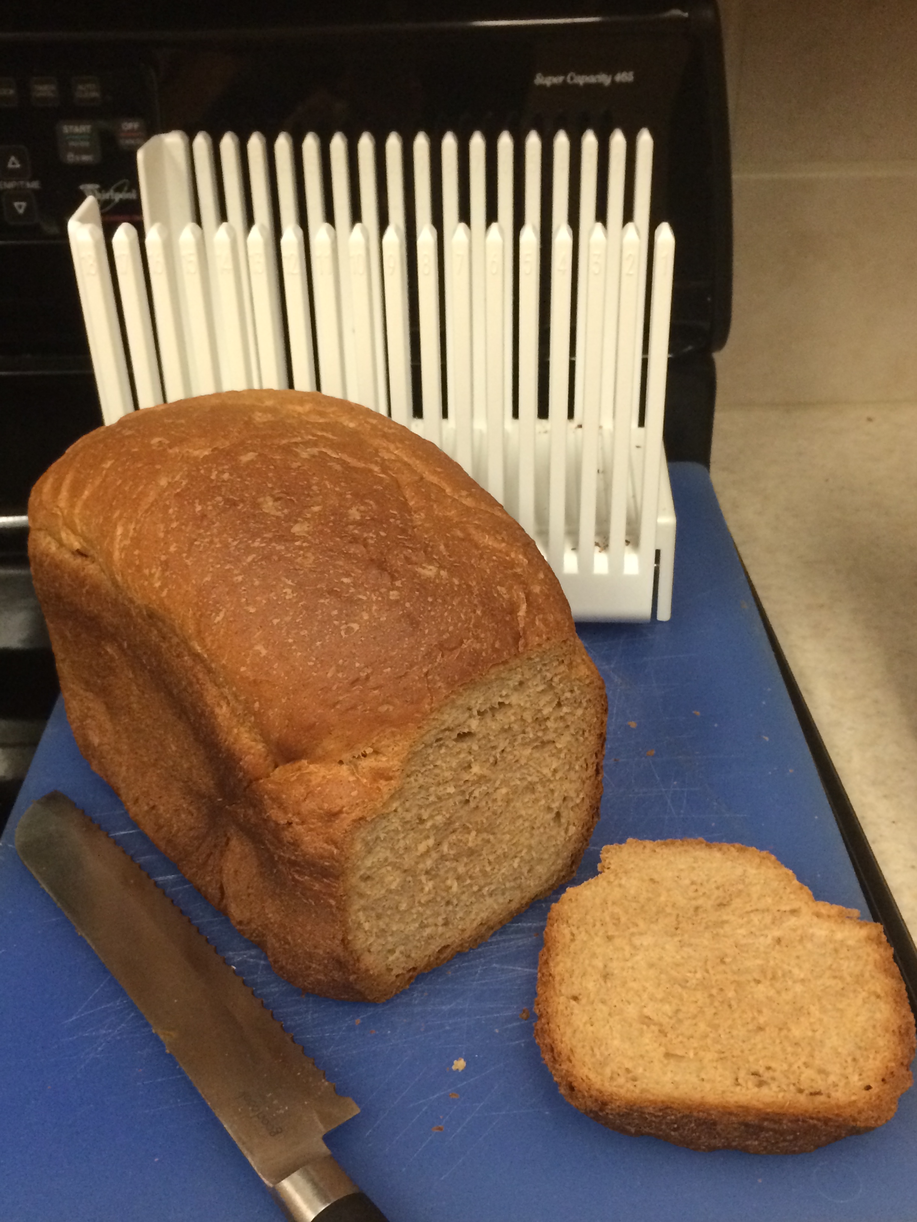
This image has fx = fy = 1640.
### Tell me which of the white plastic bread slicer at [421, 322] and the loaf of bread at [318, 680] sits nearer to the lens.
The loaf of bread

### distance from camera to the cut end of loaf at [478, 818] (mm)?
466 mm

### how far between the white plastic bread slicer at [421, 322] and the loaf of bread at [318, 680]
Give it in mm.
154 mm

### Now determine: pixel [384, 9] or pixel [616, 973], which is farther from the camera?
Pixel [384, 9]

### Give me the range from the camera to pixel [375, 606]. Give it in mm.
442 mm

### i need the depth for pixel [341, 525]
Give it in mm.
457 mm

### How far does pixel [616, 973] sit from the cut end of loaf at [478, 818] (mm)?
58 mm

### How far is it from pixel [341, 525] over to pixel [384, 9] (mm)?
212 mm

